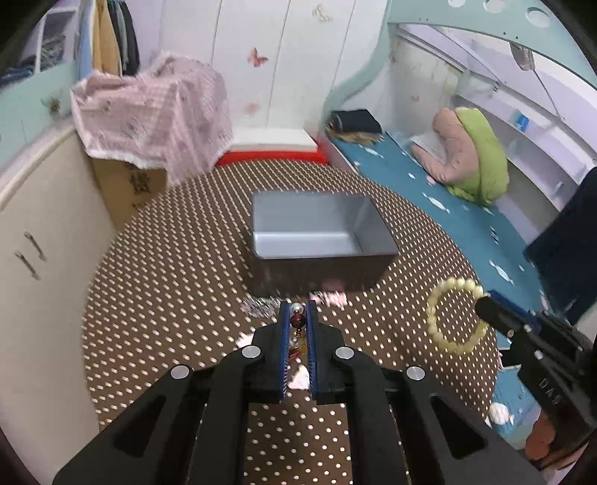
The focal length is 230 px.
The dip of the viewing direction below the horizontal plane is 46 degrees.
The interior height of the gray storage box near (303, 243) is 65 mm.
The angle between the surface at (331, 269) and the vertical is 1 degree.
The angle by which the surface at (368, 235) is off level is 89 degrees.
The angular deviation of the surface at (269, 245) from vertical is 89 degrees.
